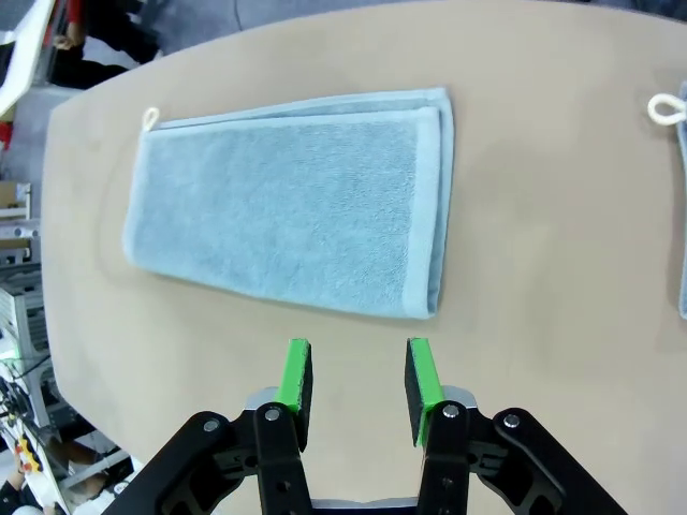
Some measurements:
proximity winner the long towel @ (289, 203) vs point (151, 74): the long towel @ (289, 203)
the long towel @ (289, 203) to point (160, 398) dist: 32.6 cm
depth at point (297, 137): 32.5 cm
point (160, 398) observed depth: 45.4 cm
